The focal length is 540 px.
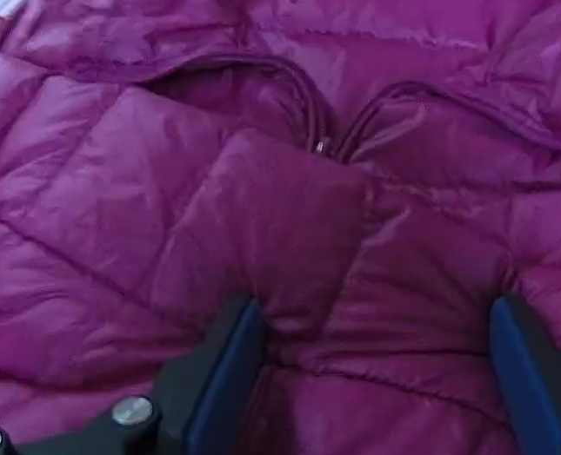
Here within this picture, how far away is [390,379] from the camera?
103mm

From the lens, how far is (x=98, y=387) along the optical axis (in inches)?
4.49

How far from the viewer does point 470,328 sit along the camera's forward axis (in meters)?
0.108

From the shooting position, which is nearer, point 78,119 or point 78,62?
point 78,119

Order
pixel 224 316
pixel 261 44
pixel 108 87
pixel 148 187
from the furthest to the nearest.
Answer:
pixel 261 44, pixel 108 87, pixel 148 187, pixel 224 316

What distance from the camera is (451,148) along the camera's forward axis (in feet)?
0.471

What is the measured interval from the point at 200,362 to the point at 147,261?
0.044 metres

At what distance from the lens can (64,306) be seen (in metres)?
0.124

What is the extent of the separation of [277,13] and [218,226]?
4.71 inches

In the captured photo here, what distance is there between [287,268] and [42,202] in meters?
0.076

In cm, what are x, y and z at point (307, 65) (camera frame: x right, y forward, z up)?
(0.9, 18.1, 5.7)

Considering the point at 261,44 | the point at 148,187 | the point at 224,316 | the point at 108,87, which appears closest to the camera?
the point at 224,316

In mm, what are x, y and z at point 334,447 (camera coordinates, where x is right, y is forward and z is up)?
(9, 95, -42)

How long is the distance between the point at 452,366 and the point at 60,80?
0.153 metres

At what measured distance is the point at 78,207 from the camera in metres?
0.138

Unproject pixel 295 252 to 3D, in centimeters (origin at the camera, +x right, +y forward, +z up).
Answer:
(0.3, 12.1, -0.6)

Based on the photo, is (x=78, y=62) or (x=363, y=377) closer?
(x=363, y=377)

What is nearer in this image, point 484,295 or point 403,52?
point 484,295

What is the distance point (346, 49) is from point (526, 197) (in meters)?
0.090

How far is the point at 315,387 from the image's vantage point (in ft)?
0.345

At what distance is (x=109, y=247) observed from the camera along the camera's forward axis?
0.131m

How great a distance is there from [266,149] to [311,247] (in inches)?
1.27

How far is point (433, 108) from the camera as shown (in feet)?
0.499
